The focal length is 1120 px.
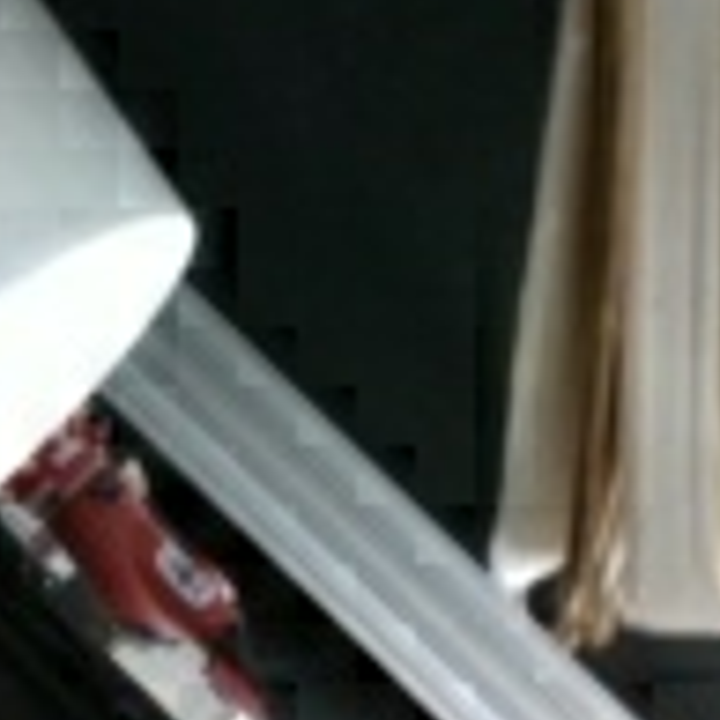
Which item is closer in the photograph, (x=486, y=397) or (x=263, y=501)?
(x=263, y=501)

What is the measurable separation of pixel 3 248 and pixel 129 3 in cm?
51.5

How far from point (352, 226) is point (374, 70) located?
0.088 meters

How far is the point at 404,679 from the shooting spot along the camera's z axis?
0.431 meters

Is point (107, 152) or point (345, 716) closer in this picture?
point (107, 152)

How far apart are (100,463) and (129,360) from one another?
1271 mm

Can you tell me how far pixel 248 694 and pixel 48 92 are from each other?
160.7 cm

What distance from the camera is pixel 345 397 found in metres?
0.679

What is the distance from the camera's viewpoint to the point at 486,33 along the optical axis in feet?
1.720

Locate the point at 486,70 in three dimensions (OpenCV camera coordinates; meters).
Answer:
(0.059, -0.136, 0.533)

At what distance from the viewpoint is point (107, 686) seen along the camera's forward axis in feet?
3.748

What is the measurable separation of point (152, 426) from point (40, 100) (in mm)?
257

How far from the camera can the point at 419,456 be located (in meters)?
0.671

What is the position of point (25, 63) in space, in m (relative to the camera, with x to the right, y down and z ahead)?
(-0.050, -0.044, 0.172)

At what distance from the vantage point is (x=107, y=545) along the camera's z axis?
5.366 ft

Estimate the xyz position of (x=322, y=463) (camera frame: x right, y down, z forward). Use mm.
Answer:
(-15, 41, 437)

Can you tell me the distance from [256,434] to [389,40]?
0.745 ft

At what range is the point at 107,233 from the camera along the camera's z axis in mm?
164

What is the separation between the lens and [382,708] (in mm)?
681

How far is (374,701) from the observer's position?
683 millimetres

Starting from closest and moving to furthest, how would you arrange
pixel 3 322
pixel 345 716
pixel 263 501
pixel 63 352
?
pixel 3 322 → pixel 63 352 → pixel 263 501 → pixel 345 716

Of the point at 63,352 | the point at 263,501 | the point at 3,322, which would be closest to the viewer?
the point at 3,322

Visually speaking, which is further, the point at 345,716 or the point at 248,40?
the point at 345,716
